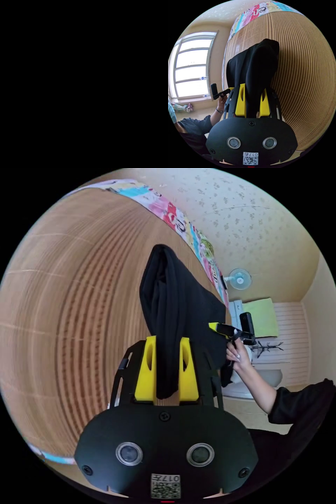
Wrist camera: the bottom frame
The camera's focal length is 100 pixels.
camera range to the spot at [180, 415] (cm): 5
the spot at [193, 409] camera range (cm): 5
